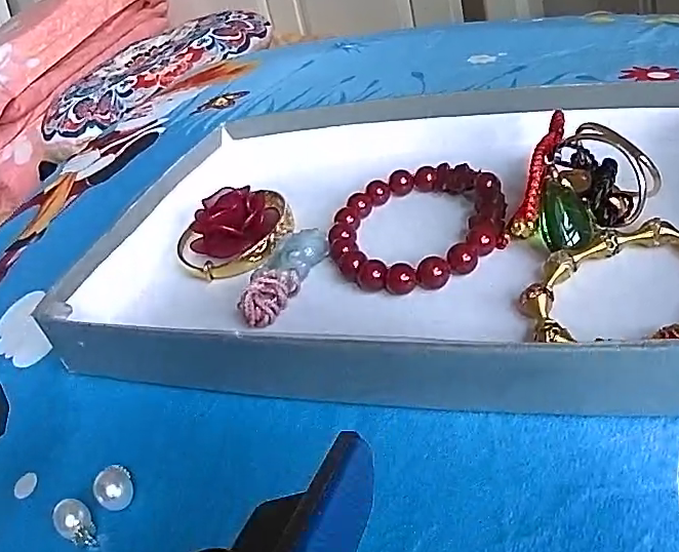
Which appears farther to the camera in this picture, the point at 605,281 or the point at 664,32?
the point at 664,32

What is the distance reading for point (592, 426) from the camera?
0.531ft

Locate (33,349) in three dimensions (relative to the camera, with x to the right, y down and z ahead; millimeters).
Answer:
(-160, 35, 297)

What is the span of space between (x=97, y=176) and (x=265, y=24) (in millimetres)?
548

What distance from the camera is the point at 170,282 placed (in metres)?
0.294

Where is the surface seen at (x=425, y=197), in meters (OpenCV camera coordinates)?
(0.038, -0.035, 0.283)

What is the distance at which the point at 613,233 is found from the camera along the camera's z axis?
0.208 meters

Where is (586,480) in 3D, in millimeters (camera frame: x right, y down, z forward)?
(62, 54, 150)

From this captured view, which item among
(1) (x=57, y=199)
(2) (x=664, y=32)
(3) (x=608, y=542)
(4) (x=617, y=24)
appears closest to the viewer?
(3) (x=608, y=542)

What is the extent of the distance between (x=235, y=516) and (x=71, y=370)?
126mm

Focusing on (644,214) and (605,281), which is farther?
(644,214)

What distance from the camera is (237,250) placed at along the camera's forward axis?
11.09 inches

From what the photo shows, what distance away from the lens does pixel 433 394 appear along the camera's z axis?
180 mm

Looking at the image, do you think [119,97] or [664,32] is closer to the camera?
[664,32]

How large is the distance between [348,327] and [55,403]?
0.137m

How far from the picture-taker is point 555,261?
0.207 m

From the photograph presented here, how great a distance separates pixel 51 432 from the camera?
0.789ft

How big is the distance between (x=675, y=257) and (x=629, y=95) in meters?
0.101

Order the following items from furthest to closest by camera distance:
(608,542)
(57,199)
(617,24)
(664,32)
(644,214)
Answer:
(57,199), (617,24), (664,32), (644,214), (608,542)

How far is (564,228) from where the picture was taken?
0.216 metres

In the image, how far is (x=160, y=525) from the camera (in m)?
0.185

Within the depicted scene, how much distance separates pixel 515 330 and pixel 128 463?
0.472 feet

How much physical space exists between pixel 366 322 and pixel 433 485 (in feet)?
0.246
